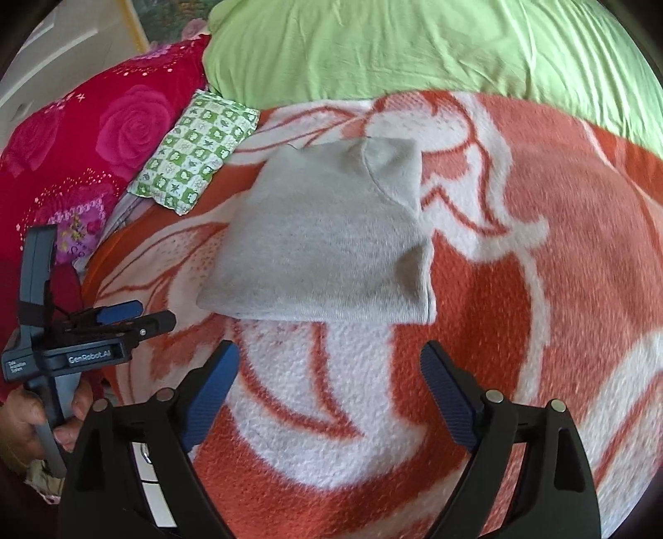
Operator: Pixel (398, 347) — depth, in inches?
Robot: It's about 8.2 in away.
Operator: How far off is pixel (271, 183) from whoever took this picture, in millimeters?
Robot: Approximately 316 mm.
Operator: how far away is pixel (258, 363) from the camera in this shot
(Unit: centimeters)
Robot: Estimated at 22.8 cm.
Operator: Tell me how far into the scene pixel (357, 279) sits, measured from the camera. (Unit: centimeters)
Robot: Estimated at 20.8 cm.
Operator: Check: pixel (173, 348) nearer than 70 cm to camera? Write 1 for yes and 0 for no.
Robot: 1
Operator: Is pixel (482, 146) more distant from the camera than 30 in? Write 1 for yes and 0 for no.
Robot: 0
